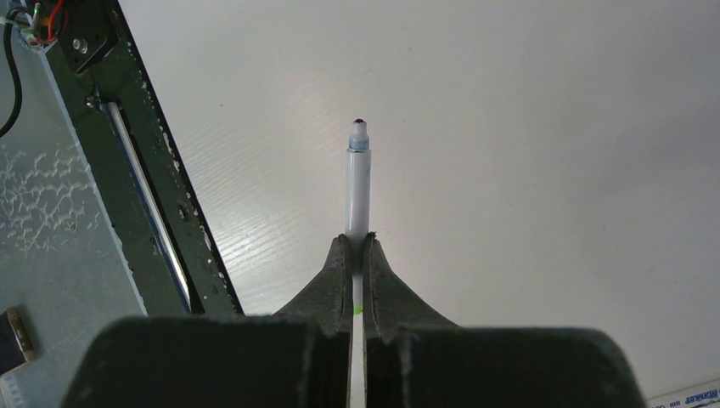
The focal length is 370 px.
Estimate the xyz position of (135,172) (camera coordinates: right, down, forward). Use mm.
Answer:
(-228, -31, 364)

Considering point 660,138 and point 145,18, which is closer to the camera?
point 660,138

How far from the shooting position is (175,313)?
1.191 ft

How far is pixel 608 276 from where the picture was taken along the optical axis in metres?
0.216

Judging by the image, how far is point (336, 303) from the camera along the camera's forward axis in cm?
8.2

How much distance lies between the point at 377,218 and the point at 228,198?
5.51 inches

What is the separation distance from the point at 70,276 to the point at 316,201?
35.5 centimetres

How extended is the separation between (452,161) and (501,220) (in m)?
0.049

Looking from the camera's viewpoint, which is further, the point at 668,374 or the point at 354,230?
the point at 668,374

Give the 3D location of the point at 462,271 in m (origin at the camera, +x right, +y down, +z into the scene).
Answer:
(0.068, 0.046, 0.250)

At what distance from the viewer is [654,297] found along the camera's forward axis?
20.8 cm

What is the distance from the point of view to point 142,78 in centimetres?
34.3

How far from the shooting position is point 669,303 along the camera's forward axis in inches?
8.10

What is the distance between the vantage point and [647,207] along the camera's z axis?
204 mm

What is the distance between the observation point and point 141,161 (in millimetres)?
359

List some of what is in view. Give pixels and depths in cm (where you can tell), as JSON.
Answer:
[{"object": "pen", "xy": [357, 187], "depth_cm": 13.2}, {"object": "white strip", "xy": [691, 396]}]

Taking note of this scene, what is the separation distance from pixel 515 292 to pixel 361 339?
0.182m

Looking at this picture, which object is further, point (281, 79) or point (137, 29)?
point (137, 29)
